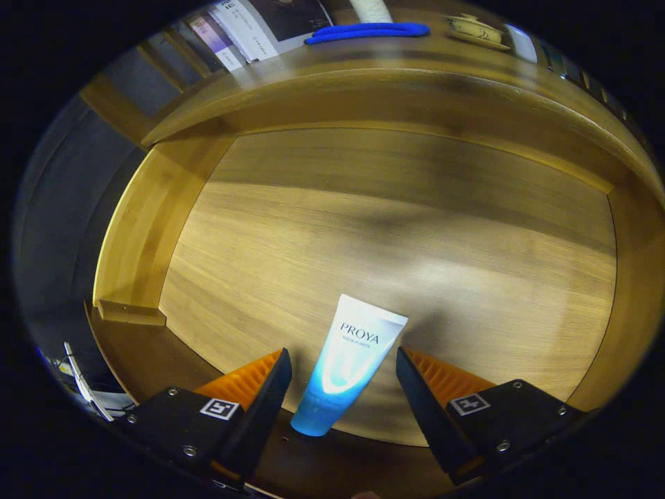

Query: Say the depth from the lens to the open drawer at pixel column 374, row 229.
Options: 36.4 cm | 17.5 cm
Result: 17.5 cm
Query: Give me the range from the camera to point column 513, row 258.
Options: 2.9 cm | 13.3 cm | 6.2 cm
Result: 13.3 cm
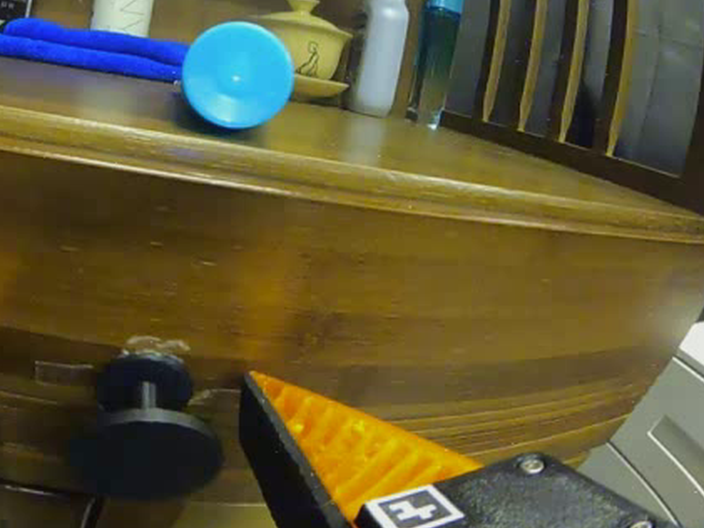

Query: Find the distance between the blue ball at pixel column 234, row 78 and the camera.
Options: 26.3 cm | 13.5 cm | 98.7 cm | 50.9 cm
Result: 13.5 cm
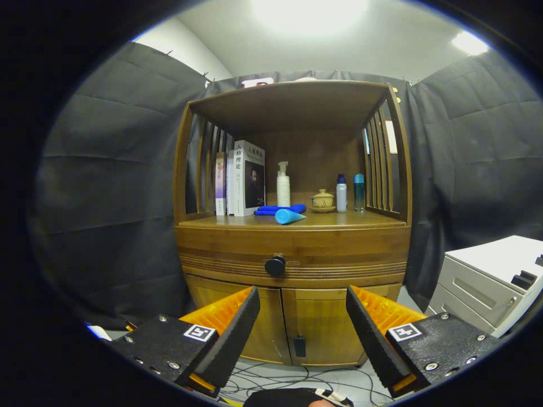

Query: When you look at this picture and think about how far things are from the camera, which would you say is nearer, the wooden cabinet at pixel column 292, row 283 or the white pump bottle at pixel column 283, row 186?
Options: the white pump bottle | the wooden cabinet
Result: the wooden cabinet
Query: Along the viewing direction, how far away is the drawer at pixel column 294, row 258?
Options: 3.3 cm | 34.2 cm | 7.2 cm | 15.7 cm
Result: 34.2 cm
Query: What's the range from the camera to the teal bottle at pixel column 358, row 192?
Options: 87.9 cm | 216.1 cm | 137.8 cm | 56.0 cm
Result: 56.0 cm
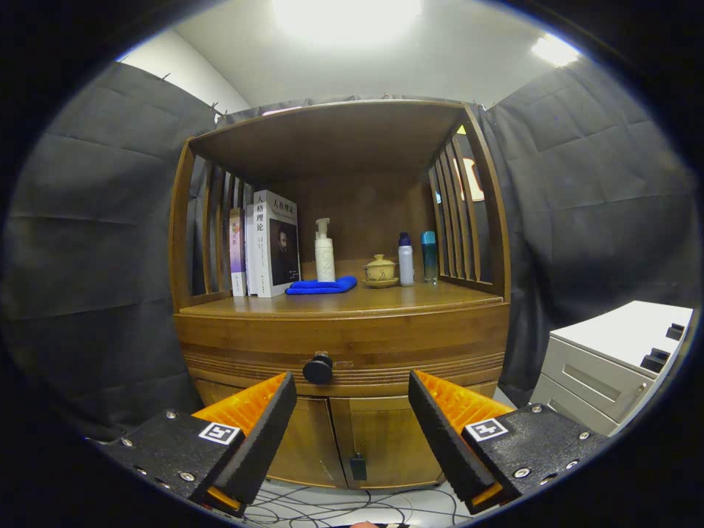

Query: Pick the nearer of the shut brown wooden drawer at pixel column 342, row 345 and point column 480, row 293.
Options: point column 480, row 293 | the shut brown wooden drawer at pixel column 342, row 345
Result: the shut brown wooden drawer at pixel column 342, row 345
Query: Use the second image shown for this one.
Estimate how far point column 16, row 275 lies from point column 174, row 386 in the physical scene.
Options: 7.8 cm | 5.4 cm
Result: 5.4 cm
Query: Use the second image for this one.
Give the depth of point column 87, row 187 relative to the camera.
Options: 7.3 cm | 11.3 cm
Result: 11.3 cm
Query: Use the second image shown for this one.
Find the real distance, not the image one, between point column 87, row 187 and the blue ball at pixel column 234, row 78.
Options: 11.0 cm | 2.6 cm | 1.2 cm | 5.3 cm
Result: 5.3 cm
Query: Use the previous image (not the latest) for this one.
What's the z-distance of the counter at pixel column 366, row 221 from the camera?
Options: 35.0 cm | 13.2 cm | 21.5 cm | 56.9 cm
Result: 35.0 cm
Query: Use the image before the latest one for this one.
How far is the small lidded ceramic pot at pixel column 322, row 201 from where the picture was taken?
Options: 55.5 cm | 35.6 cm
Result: 55.5 cm
